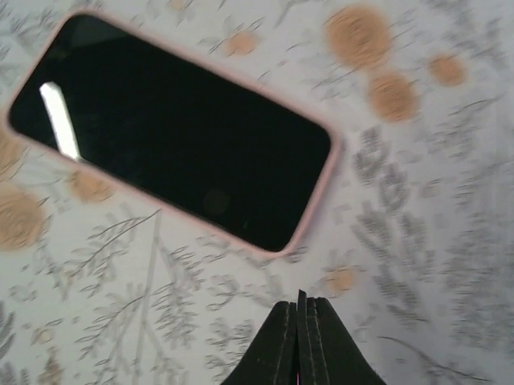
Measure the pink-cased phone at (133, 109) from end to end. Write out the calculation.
Real span ~ 16.1 cm
Edge pixels: (33, 62), (320, 198)
Span in the image = sqrt((320 - 33)**2 + (198 - 62)**2) = 318 px
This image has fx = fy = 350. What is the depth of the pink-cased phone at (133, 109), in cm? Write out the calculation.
Distance = focal length * real span / span in the image = 350 * 16.1 / 318 = 17.7 cm
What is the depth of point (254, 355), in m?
0.06
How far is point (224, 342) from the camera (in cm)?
16.6
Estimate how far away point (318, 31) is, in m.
0.20
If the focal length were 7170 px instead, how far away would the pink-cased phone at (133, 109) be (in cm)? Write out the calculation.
Distance = focal length * real span / span in the image = 7170 * 16.1 / 318 = 363.0 cm
